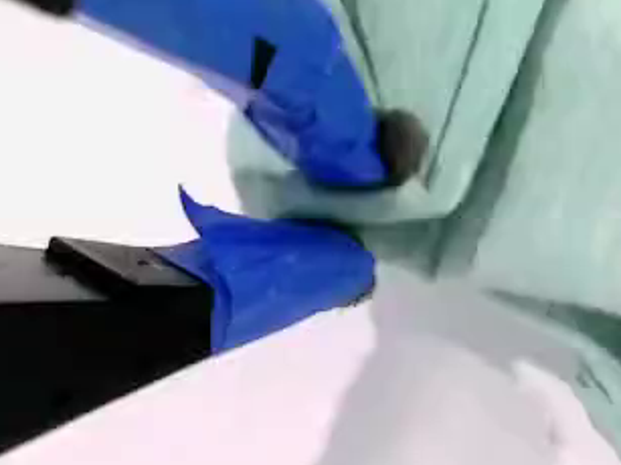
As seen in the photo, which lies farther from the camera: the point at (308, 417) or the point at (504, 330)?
point at (308, 417)
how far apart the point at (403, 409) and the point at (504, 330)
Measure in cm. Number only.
2.8
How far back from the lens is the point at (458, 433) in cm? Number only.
16.1
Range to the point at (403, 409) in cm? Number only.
17.1
